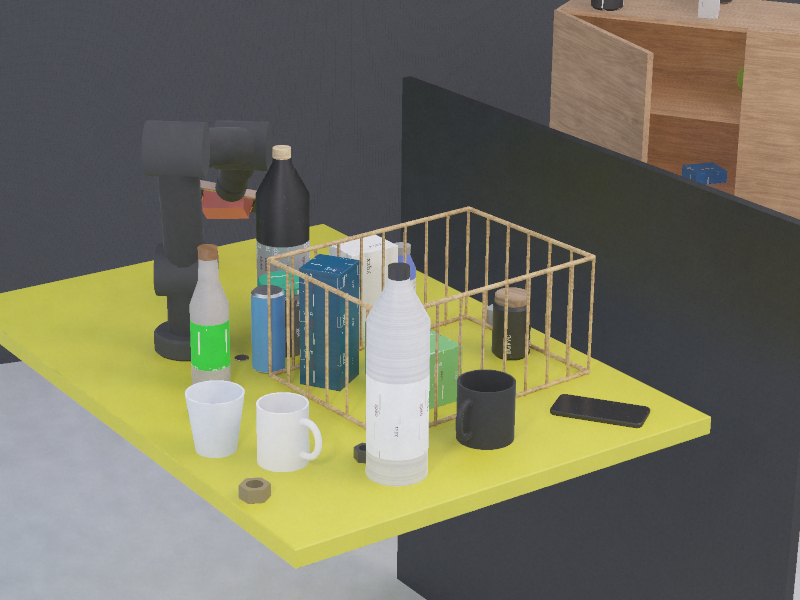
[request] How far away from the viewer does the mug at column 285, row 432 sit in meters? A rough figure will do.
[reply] 2.7
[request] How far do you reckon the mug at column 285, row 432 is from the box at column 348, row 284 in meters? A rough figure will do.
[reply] 0.3
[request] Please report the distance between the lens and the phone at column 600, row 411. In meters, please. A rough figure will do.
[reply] 2.9
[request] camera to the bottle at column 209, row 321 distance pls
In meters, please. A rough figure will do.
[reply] 2.9
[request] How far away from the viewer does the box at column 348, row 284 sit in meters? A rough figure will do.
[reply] 3.0
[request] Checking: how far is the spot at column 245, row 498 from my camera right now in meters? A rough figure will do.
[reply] 2.6
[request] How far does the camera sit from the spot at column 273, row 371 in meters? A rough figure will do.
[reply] 3.1
